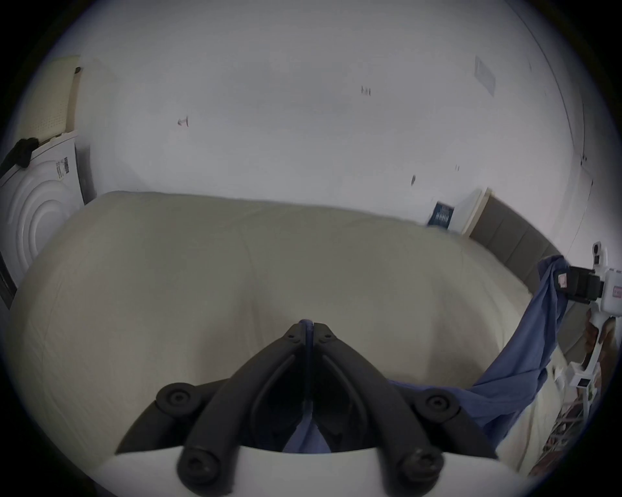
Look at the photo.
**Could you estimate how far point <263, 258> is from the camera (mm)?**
372 millimeters.

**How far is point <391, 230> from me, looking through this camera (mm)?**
633 millimeters.

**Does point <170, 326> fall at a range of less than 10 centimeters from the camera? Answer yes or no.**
No.

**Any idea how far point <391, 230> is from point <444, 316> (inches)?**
14.9 inches.

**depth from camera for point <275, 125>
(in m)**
0.533 meters.

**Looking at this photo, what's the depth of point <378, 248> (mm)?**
502 millimeters.

